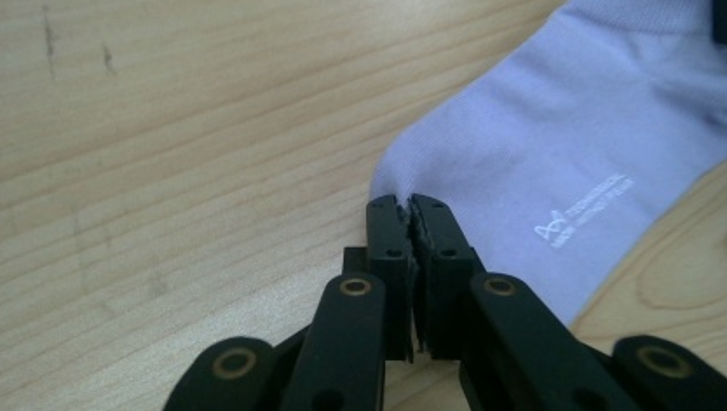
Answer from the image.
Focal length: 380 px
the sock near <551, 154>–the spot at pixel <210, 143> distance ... 12.5 cm
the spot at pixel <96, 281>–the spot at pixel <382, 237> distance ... 9.9 cm
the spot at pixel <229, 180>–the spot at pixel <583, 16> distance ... 15.9 cm
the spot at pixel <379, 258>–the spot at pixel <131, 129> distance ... 11.9 cm
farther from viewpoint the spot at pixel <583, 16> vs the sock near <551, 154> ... The spot at pixel <583, 16>
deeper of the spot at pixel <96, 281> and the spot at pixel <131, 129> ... The spot at pixel <131, 129>
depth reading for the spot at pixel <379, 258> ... 7.7 cm
